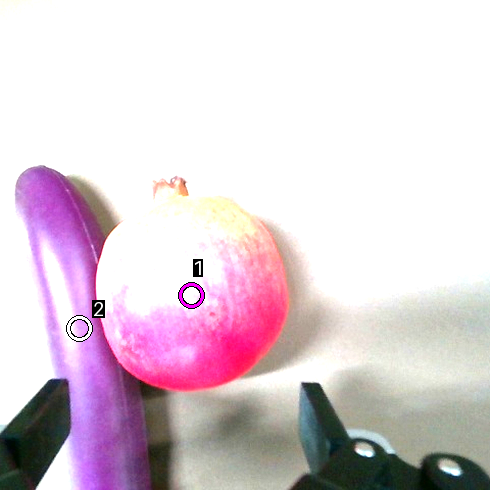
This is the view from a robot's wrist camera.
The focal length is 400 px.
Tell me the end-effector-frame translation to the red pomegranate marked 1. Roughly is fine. right: 0cm, then up: 5cm, then back: 2cm
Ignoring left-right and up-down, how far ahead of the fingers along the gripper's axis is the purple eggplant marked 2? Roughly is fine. 2cm
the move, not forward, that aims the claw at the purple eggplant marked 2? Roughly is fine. left: 5cm, then up: 2cm
